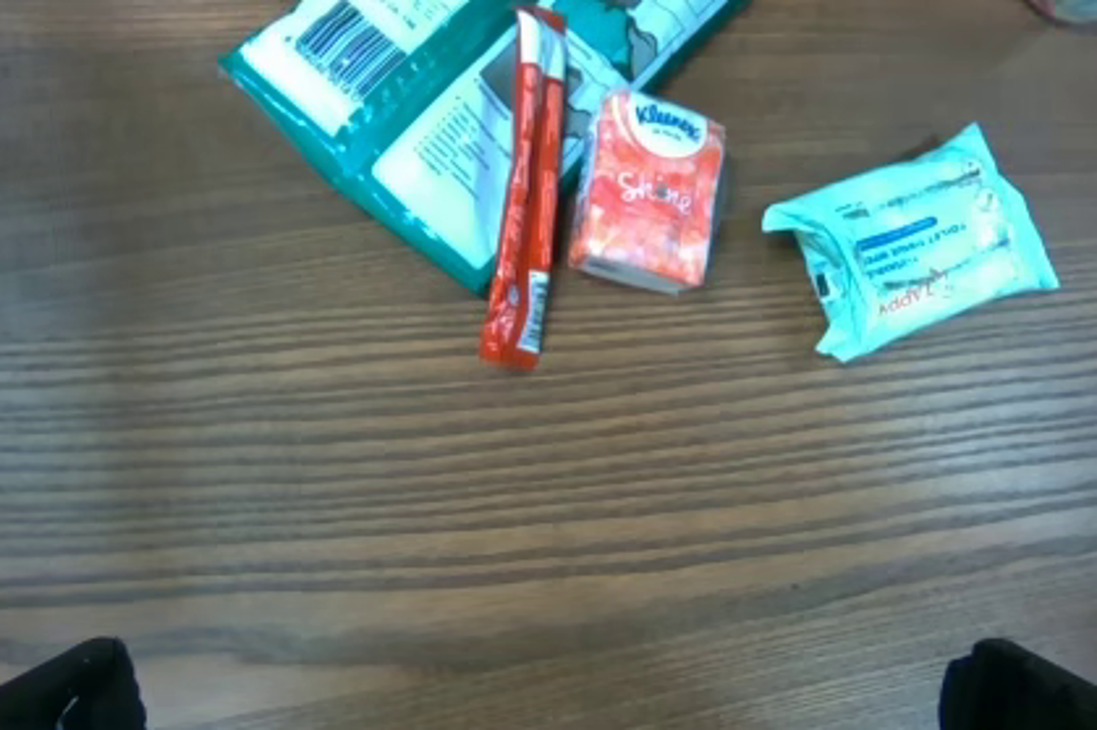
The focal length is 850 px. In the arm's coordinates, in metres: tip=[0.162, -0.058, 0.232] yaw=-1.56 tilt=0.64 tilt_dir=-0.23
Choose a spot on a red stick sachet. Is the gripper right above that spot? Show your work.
Red stick sachet: pixel (519, 286)
Where the gripper would land: (442, 566)
Gap right in the image ≈ 0.027 m
Gap up in the image ≈ 0.111 m
Image right, in the arm's axes = (cos(yaw), sin(yaw)) = (cos(-1.56), sin(-1.56)) = (0.011, -1.000)
Image up, in the arm's axes = (-sin(yaw), cos(yaw)) = (1.000, 0.011)
Move = gap right × image right + gap up × image up = 0.027 × (0.011, -1.000) + 0.111 × (1.000, 0.011) = (0.111, -0.026) m
New position = tip + move = (0.162, -0.058) + (0.111, -0.026) = (0.273, -0.084) m
Distance to move = √(0.111² + (-0.026)²) = 0.114 m
Lined up (within 0.02 m)? 0.114 ≥ 0.02, so no
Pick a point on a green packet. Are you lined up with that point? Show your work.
Green packet: pixel (380, 69)
Where the gripper would land: (442, 566)
Gap right in the image ≈ -0.031 m
Gap up in the image ≈ 0.199 m
Image right, in the arm's axes = (cos(yaw), sin(yaw)) = (cos(-1.56), sin(-1.56)) = (0.011, -1.000)
Image up, in the arm's axes = (-sin(yaw), cos(yaw)) = (1.000, 0.011)
Move = gap right × image right + gap up × image up = -0.031 × (0.011, -1.000) + 0.199 × (1.000, 0.011) = (0.199, 0.033) m
New position = tip + move = (0.162, -0.058) + (0.199, 0.033) = (0.361, -0.025) m
Distance to move = √(0.199² + 0.033²) = 0.202 m
Lined up (within 0.02 m)? 0.202 ≥ 0.02, so no
